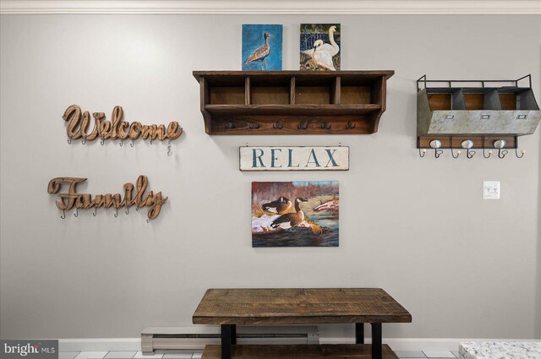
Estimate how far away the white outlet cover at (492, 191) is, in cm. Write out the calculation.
Edges: (491, 180), (491, 199)
True span ≈ 14.4 cm
Span in the image = 199 - 180 = 19 px
Focal length ≈ 340 px
Distance = focal length * true span / span in the image = 340 * 14.4 / 19 = 257.7 cm
